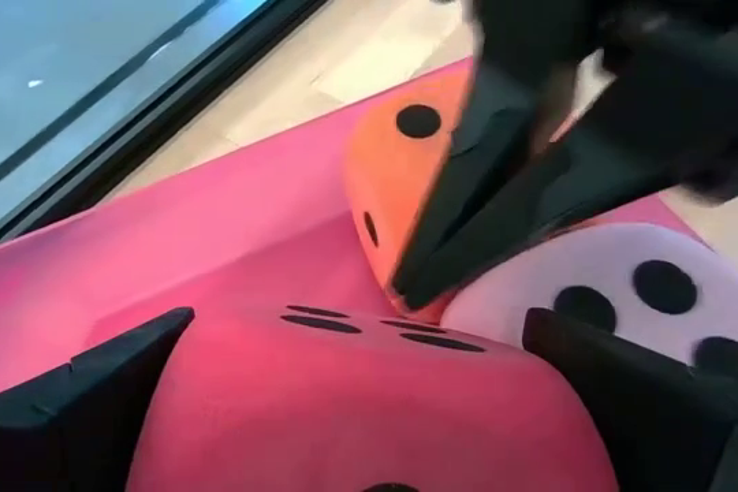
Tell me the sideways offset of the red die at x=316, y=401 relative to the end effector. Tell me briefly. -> 9mm left.
